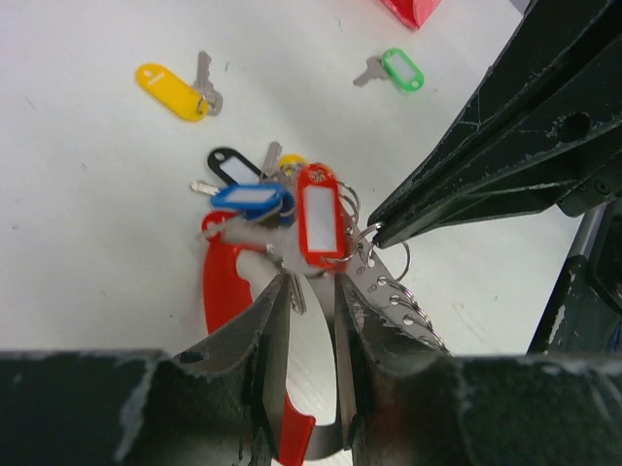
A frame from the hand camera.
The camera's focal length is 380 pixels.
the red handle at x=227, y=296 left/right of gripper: left
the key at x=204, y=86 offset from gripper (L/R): 0.070 meters left
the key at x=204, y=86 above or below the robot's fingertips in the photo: above
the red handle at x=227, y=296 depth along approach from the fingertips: 0.015 meters
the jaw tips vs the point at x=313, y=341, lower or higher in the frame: higher
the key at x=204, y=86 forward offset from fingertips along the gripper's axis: 0.152 meters
